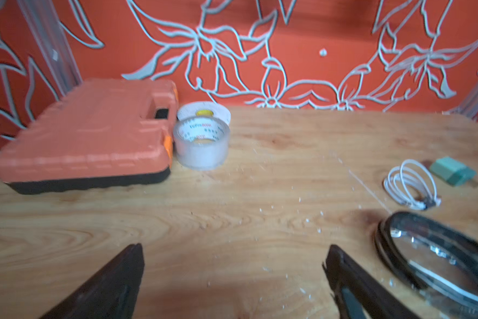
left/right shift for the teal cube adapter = Right by 15.0in
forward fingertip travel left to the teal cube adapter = 8.5in
